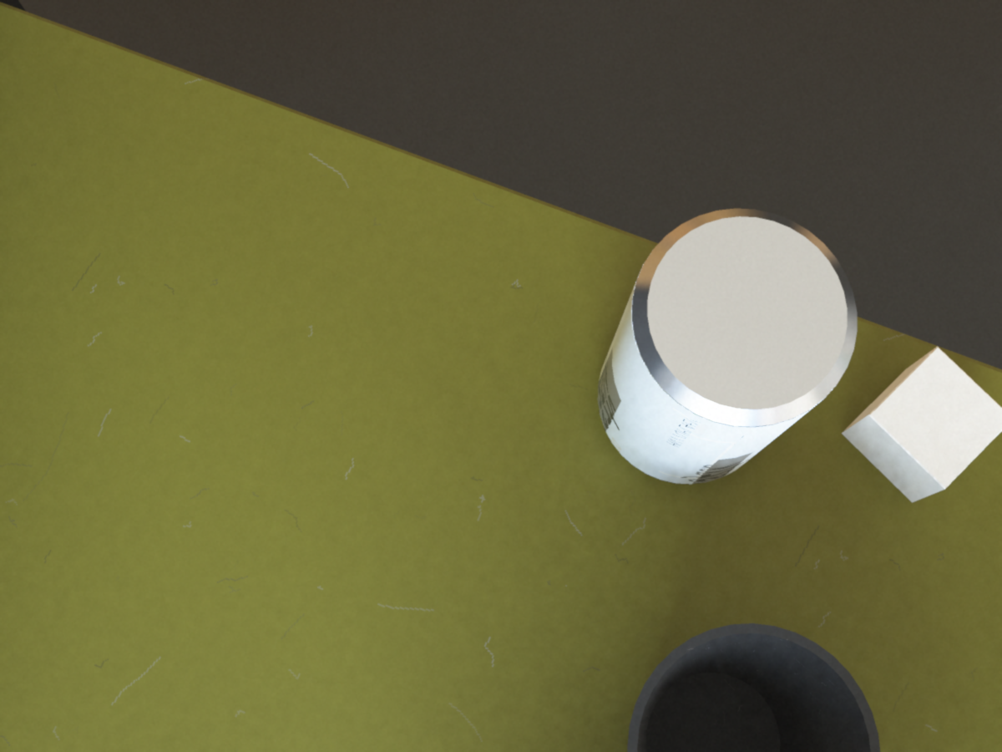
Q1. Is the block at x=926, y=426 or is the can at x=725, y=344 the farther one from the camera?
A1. The block

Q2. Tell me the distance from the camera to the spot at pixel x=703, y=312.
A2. Approximately 37.8 centimetres

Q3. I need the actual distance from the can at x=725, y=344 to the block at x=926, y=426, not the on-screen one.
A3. Approximately 12.2 centimetres

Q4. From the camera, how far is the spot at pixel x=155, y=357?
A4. Approximately 49.7 centimetres

